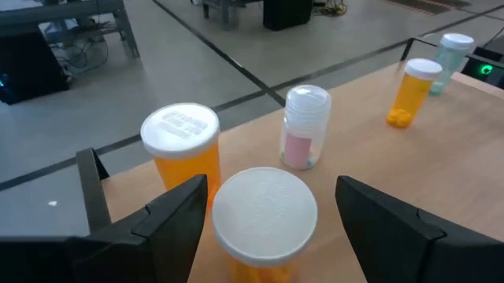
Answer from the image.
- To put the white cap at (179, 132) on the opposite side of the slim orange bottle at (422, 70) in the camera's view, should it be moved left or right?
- Right
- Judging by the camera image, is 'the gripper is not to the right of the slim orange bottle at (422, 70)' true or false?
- True
